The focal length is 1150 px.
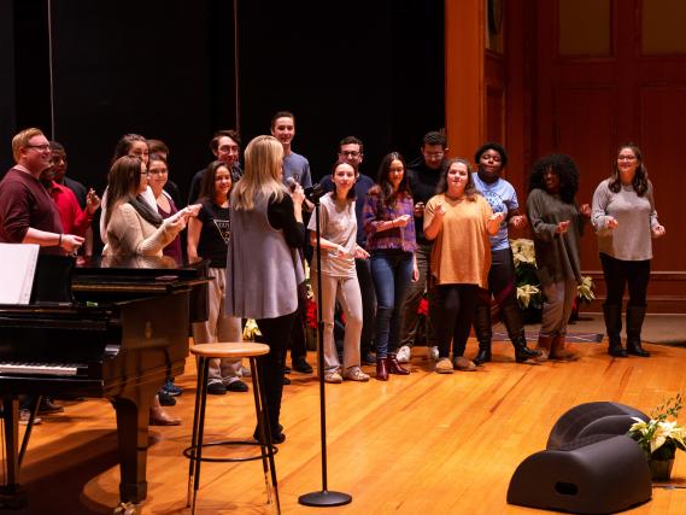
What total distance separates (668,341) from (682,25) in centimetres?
326

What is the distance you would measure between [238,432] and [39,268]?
1.73 m

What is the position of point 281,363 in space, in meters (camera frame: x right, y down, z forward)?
(-0.30, 0.52, 5.67)

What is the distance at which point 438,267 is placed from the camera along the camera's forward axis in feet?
25.3

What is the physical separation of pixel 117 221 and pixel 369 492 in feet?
6.68

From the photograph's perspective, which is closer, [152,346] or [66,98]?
[152,346]

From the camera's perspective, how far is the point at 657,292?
35.1 ft

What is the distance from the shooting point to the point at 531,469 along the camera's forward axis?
4.69 meters

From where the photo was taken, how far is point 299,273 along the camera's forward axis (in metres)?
5.80

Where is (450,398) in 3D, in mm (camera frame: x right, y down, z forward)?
(650, 855, 6970)

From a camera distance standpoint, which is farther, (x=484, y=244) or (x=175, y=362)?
(x=484, y=244)

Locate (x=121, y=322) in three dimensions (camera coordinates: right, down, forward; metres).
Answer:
(-0.84, 0.25, 4.36)

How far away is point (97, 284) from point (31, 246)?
54cm

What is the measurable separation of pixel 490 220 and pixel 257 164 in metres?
2.53

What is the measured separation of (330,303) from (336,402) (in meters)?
0.72

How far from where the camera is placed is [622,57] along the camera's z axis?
10730mm

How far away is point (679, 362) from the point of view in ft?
26.7

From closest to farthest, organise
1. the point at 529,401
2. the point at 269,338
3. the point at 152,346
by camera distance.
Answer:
the point at 152,346
the point at 269,338
the point at 529,401

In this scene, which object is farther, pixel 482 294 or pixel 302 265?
pixel 482 294

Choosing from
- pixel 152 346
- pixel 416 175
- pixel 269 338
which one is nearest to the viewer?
pixel 152 346

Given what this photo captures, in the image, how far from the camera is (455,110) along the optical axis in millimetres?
9168

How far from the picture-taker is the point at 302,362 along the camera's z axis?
792 cm

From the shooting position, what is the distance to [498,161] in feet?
26.6
